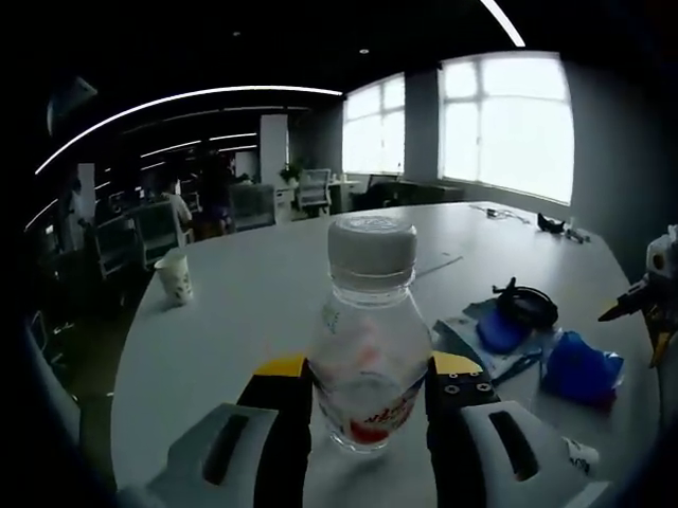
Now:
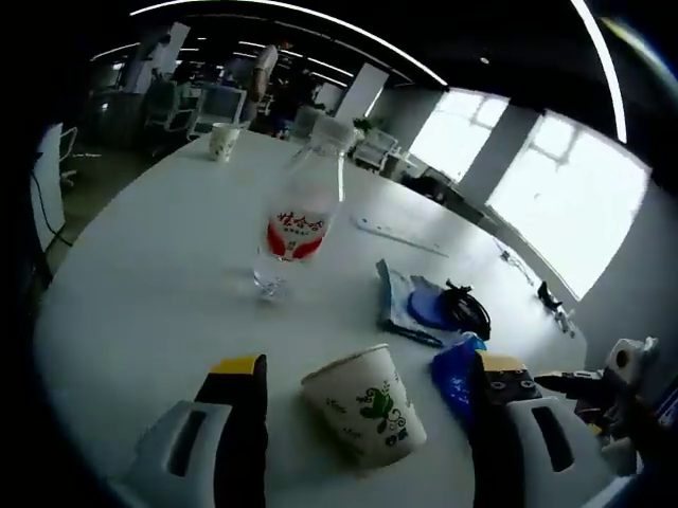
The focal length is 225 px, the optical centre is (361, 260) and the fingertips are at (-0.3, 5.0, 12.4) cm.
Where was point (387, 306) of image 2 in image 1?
[480, 367]
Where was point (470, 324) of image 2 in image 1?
[539, 316]
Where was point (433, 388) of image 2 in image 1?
[563, 402]
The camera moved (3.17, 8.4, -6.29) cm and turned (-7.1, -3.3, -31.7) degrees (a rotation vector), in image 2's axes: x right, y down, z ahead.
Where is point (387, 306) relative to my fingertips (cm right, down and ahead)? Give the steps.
Same point in image 1: (480, 367)
Lens distortion: too large to triangulate
Depth by eye ≈ 27.1 cm
Right of the camera = (x - centre x) * depth / focal length = (387 - 361) * 27.1 / 225 = 3.1 cm
Down from the camera = (y - centre y) * depth / focal length = (306 - 260) * 27.1 / 225 = 5.5 cm
From the fingertips = (right, down, depth) - fingertips = (3.1, 5.5, 27.1) - (-0.3, 5.0, 12.4) = (3.4, 0.5, 14.7) cm
Between the fingers? no
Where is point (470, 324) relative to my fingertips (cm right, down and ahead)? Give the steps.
Same point in image 1: (539, 316)
Lens distortion: too large to triangulate
Depth by eye ≈ 30.5 cm
Right of the camera ≈ 16.8 cm
Down from the camera ≈ 9.8 cm
From the fingertips = (right, down, depth) - fingertips = (16.8, 9.8, 30.5) - (-0.3, 5.0, 12.4) = (17.1, 4.8, 18.1) cm
Between the fingers? no
